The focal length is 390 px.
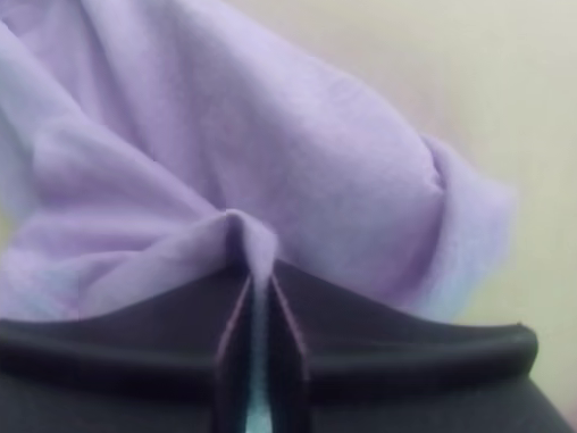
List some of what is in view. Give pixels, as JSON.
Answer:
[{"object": "t-shirt", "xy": [262, 123]}]

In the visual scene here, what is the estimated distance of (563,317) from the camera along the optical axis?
0.12 metres

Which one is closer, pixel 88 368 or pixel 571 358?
pixel 88 368

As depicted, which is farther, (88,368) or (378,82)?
(378,82)

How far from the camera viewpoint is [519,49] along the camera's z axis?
13.0 cm

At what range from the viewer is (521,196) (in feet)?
0.42

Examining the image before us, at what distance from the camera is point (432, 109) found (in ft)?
0.46

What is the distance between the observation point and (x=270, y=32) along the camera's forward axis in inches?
6.24

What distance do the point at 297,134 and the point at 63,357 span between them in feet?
0.33

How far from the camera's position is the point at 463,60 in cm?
13.6

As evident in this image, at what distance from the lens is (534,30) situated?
0.13m

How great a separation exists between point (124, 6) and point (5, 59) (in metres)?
0.08

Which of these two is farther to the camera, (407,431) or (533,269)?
(533,269)

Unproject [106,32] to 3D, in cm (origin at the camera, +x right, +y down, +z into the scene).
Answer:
(-8.4, -8.4, 15.1)

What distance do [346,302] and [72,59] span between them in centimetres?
18.0

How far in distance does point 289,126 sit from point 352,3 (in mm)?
73

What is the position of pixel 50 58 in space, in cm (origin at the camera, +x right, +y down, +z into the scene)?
(-13.0, -8.3, 17.1)

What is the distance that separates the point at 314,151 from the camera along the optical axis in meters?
0.12
